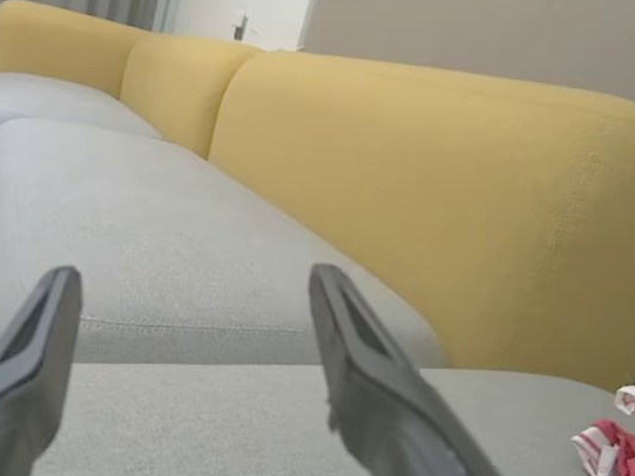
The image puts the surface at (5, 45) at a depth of 92.4 inches.
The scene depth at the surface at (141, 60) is 91.8 inches.
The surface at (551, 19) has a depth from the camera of 46.2 inches.
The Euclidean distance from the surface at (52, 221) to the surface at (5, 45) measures 85.0 inches.
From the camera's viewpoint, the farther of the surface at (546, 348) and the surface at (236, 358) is the surface at (546, 348).
